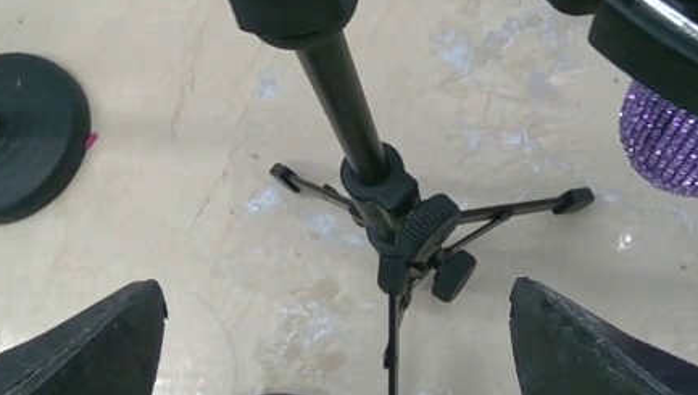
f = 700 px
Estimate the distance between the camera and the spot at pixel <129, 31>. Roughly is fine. 441 mm
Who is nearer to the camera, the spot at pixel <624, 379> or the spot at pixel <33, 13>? the spot at pixel <624, 379>
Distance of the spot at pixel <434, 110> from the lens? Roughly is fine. 391 mm
